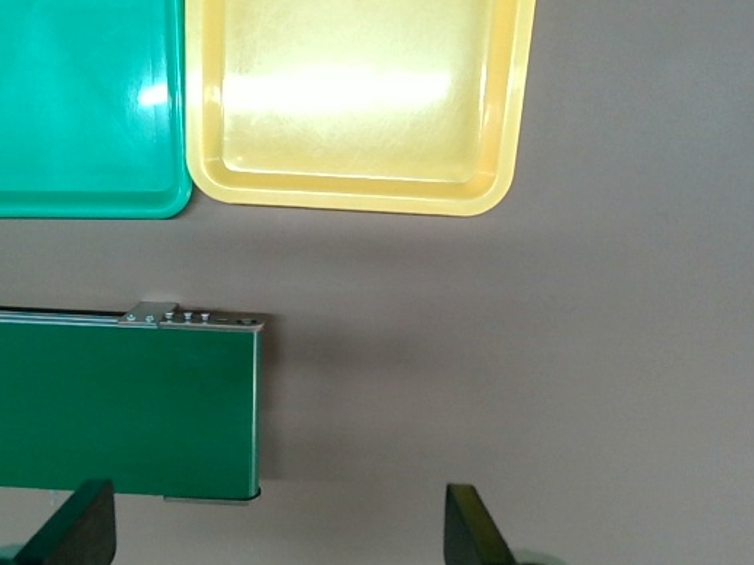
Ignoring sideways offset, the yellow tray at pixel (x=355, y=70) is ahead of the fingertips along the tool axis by 12.7 in.
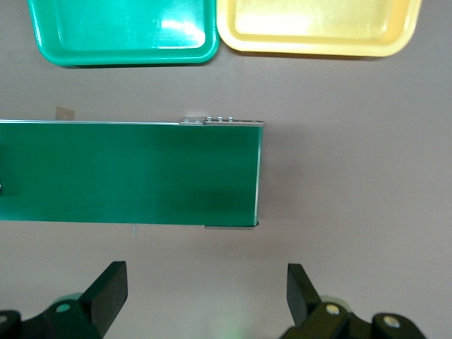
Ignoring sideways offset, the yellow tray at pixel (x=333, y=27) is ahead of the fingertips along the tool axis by 9.9 in.
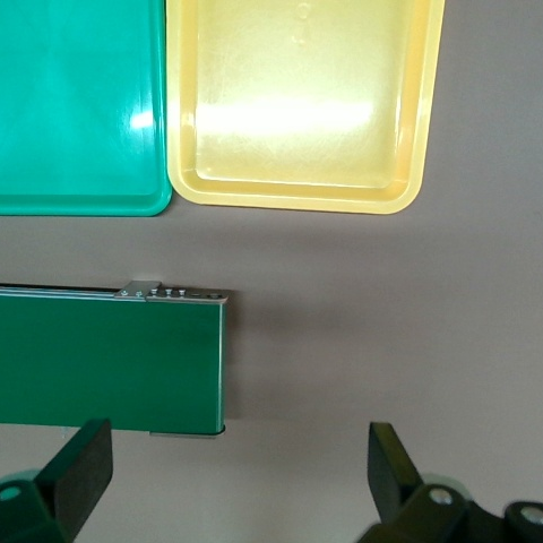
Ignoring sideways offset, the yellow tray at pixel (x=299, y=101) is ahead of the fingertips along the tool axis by 12.7 in.
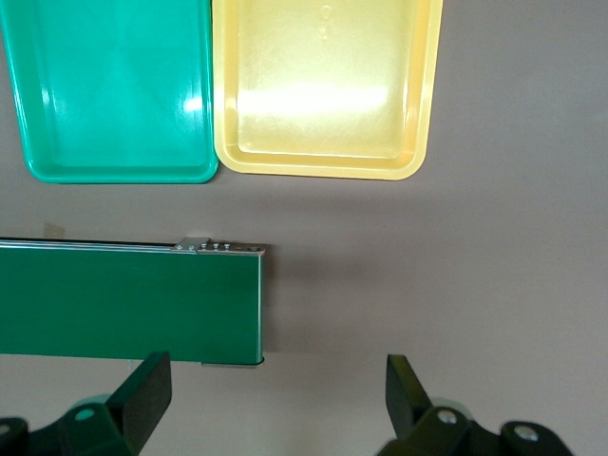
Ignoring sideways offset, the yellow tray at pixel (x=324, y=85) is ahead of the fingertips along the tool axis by 12.9 in.
